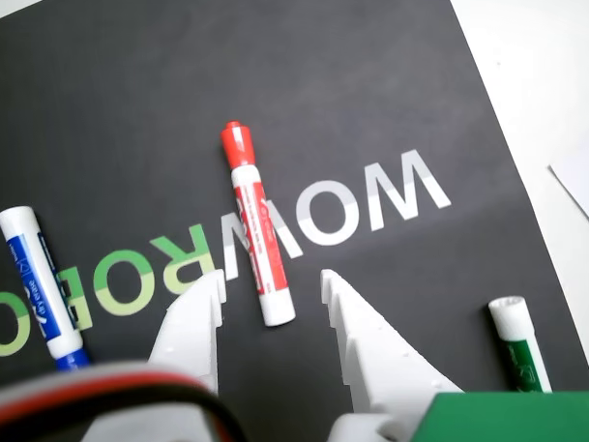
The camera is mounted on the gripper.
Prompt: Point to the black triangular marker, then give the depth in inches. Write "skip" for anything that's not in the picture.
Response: skip

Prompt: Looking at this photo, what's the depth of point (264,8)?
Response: 7.7 inches

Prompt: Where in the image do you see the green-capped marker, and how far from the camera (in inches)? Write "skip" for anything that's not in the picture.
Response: (519,340), 6.0 inches

